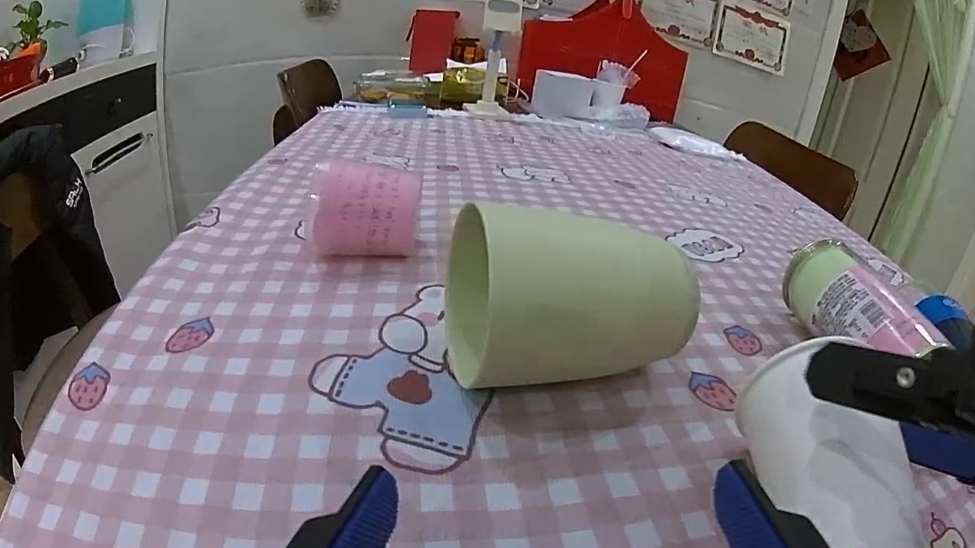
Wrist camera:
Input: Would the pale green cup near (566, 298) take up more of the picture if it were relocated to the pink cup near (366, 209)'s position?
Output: no
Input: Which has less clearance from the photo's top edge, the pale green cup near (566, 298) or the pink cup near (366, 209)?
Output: the pink cup
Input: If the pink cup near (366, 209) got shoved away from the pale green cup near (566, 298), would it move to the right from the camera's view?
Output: no
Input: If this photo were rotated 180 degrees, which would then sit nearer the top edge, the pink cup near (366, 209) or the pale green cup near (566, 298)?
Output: the pale green cup
